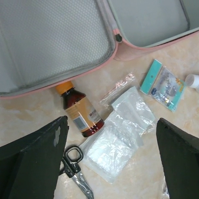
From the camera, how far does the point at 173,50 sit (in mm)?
397

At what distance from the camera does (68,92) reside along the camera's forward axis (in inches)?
11.67

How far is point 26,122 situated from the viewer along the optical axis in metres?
0.310

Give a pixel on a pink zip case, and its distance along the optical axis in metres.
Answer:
[130,51], 0.299 metres

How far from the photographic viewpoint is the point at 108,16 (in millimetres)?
269

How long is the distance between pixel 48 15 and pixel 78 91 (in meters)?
0.124

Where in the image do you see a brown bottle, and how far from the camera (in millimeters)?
(79, 109), 291 millimeters

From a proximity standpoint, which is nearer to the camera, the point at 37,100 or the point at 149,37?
the point at 37,100

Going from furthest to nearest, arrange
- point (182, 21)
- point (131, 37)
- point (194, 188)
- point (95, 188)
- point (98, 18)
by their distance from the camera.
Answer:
point (182, 21) → point (131, 37) → point (95, 188) → point (98, 18) → point (194, 188)

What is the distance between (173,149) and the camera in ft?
0.345

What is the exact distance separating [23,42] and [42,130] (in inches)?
8.11

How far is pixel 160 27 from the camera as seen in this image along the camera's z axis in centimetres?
38.4

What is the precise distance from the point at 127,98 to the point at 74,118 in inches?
4.75

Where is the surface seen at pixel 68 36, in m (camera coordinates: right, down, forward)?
(-0.046, -0.095, 0.273)

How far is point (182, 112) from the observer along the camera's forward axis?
39.9 cm

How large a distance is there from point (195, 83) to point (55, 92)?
0.945ft

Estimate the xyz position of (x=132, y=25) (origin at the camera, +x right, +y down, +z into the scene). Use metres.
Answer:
(0.069, -0.154, 0.366)

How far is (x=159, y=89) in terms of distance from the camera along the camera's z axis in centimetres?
37.6

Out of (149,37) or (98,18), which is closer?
(98,18)
